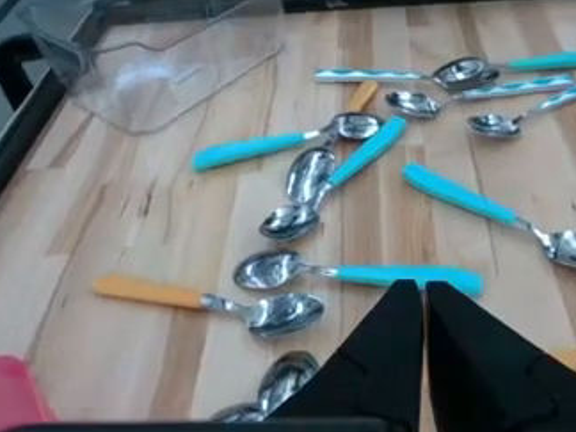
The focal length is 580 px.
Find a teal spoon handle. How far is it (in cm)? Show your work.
Location: (431, 184)
Endpoints: (403, 169), (513, 224)
Size in pixels = √((513 − 403)² + (224 − 169)²) = 123 px
Physical size ≈ 10.8 cm
Depth = focal length × physical size / size in pixels = 580 × 10.8 / 123 = 50.9 cm
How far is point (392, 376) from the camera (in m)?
0.068
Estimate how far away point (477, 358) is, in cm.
7.3
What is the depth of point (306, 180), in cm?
52.1
